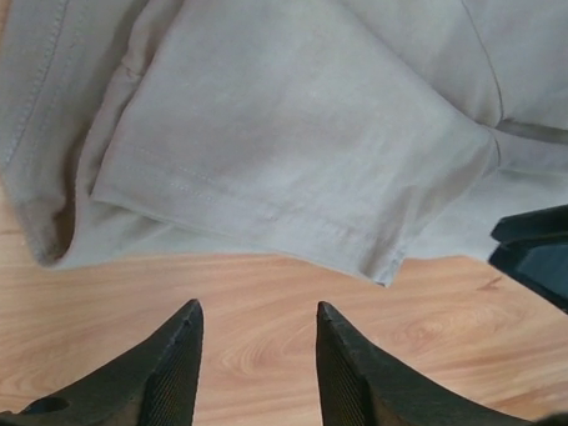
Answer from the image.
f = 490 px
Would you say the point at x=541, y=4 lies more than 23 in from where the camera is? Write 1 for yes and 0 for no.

0

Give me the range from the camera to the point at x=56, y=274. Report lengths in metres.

0.212 m

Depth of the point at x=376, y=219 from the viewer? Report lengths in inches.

10.7 in

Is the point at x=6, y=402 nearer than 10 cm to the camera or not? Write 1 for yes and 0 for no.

0

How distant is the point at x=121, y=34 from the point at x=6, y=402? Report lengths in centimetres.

18.1 cm

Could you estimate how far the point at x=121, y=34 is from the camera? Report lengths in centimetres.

18.9 cm

